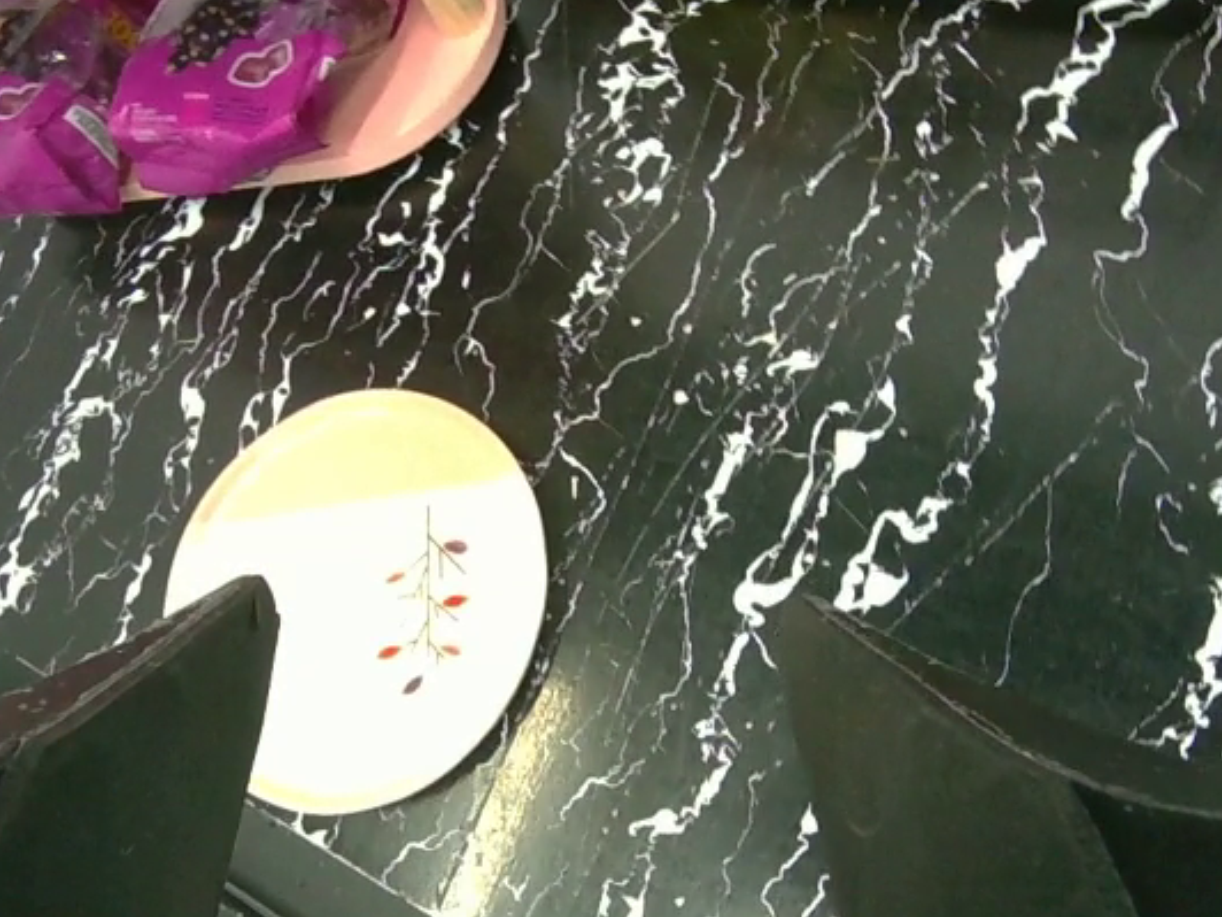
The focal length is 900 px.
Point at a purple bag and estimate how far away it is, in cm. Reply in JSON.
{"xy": [223, 97], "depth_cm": 47.7}
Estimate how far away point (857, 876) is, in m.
0.113
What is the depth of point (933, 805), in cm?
9.2
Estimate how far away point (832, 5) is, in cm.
46.5
